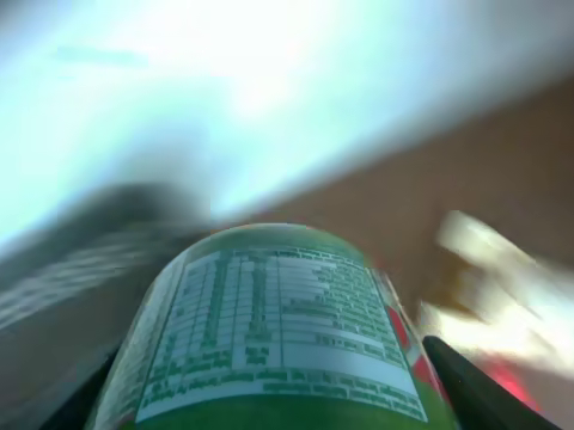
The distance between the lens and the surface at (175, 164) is 50.0 cm.
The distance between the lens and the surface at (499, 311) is 40.7 cm.
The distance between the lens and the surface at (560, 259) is 43.1 cm.
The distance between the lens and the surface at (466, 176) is 50.3 cm.
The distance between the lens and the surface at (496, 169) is 49.1 cm.
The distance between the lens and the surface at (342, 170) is 57.4 cm.
